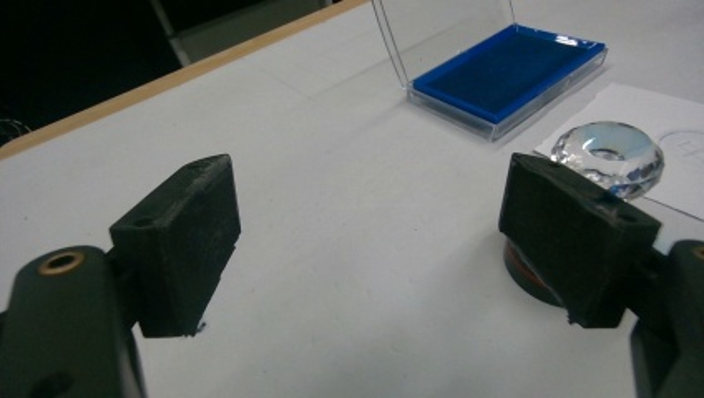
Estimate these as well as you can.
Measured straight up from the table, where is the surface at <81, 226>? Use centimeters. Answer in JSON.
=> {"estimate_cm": 0.0}
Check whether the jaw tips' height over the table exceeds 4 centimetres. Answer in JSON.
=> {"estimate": true}
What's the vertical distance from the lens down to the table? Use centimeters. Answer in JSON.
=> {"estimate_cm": 16.2}
